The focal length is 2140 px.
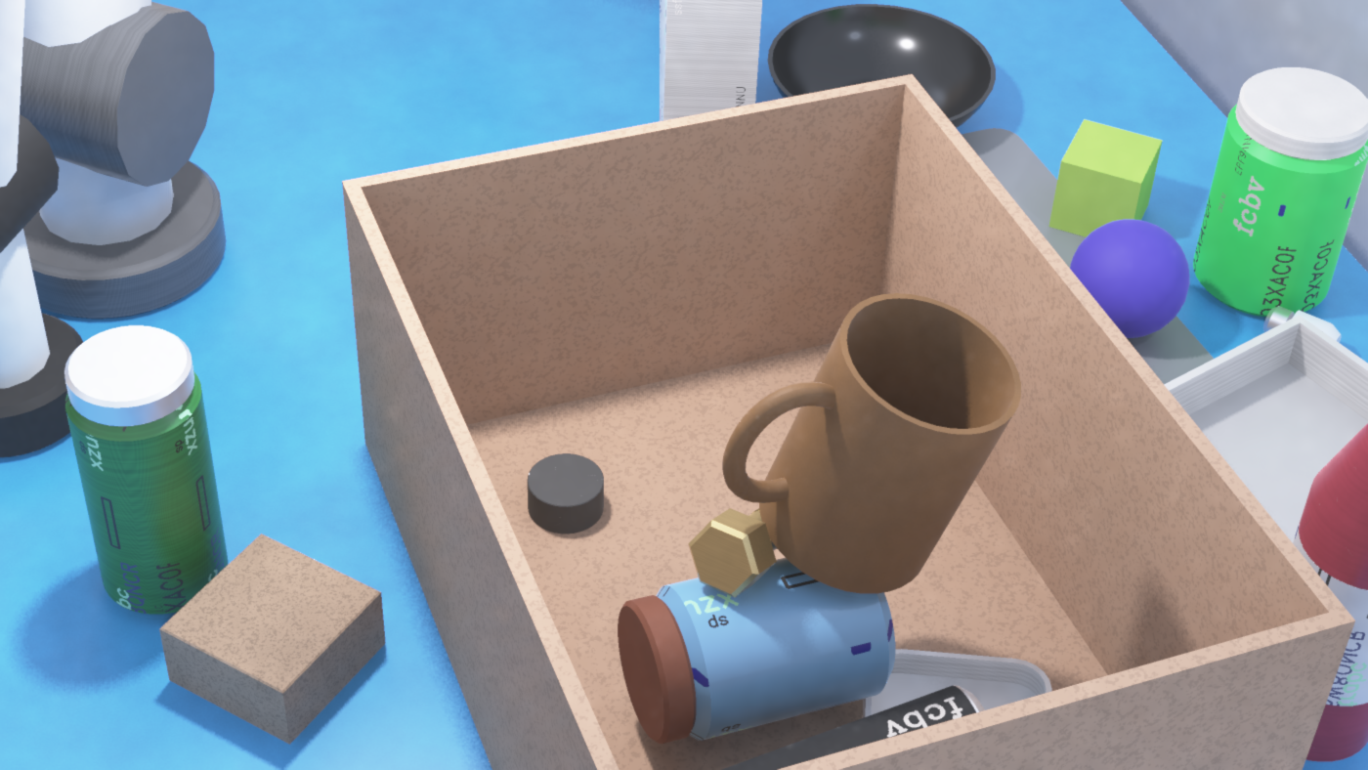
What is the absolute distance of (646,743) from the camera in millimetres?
982

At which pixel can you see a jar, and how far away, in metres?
(1283, 191), 1.173 metres

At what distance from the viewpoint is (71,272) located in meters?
1.177

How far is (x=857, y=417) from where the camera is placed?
2.873 feet

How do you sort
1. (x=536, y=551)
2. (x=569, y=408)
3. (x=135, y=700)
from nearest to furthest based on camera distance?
(x=135, y=700)
(x=536, y=551)
(x=569, y=408)

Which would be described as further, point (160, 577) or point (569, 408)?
point (569, 408)

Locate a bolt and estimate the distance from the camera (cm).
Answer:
(733, 551), 92.4 cm

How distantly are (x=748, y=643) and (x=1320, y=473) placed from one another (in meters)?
0.259

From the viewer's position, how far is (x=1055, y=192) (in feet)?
4.184

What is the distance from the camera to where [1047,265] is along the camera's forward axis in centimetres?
99.1

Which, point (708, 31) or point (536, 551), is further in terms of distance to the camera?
point (708, 31)

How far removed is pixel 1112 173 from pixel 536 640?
58.0 centimetres

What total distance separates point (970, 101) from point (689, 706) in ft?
1.857

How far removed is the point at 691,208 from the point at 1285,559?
1.236 feet

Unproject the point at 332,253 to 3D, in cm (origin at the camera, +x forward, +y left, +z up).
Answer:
(125.1, 20.5, 7.7)

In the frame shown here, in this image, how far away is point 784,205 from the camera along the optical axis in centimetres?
112.0

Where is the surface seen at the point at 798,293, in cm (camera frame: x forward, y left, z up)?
(116.6, -6.3, 5.0)

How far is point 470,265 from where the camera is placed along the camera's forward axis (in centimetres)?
107.0

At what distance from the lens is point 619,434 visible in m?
1.137
